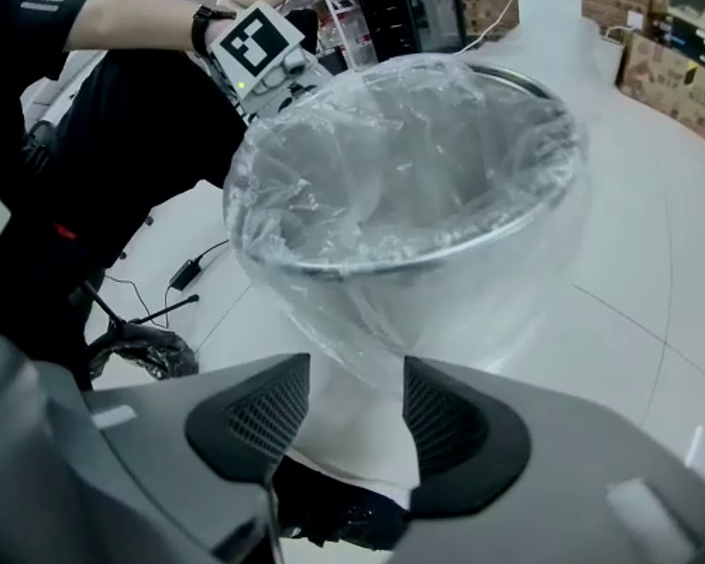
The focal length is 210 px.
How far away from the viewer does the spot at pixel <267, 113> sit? approx. 0.198 metres
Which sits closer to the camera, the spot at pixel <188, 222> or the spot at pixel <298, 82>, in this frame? the spot at pixel <298, 82>
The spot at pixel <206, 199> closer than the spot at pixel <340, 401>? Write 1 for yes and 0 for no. 0
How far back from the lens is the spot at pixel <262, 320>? approx. 0.465 metres
